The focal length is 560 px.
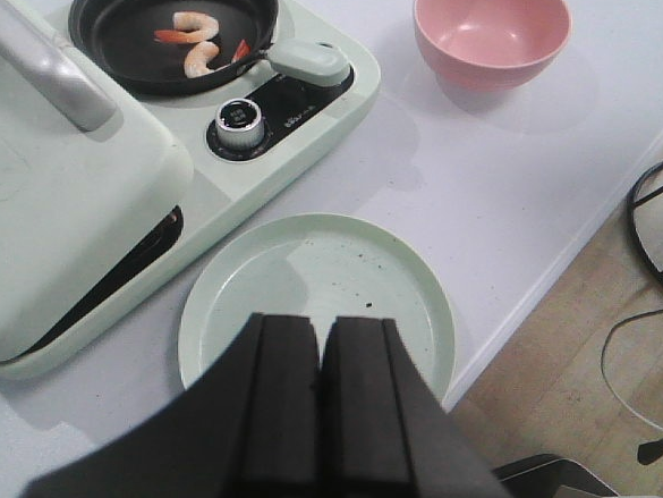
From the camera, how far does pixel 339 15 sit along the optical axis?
56.1 centimetres

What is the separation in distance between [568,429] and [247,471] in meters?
1.287

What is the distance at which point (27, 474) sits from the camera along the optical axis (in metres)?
0.350

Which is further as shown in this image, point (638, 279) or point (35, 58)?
point (638, 279)

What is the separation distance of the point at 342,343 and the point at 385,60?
477 millimetres

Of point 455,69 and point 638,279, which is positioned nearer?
point 455,69

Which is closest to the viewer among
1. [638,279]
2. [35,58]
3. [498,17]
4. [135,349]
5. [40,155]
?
[35,58]

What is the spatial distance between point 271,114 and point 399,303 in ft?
0.560

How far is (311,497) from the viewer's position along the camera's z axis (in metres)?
0.071

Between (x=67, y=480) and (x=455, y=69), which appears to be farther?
(x=455, y=69)

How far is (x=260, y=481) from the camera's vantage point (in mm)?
71

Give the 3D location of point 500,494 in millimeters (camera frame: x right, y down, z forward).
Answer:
(20, 30, 70)

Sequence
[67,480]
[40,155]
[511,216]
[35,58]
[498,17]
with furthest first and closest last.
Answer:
[498,17] > [511,216] > [40,155] > [35,58] > [67,480]

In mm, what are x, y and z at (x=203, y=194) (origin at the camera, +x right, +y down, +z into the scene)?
(-88, -38, 383)

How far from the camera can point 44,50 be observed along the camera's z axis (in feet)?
0.950

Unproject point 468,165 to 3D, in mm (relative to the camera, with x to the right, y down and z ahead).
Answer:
(117, -72, 477)

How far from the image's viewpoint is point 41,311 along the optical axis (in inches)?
11.80

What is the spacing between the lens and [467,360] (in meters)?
0.394

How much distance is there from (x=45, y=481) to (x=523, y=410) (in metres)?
1.274

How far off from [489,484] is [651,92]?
556 mm

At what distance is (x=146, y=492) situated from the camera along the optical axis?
6.3 centimetres

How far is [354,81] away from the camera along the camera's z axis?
17.24 inches

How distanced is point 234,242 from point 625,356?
1.166m
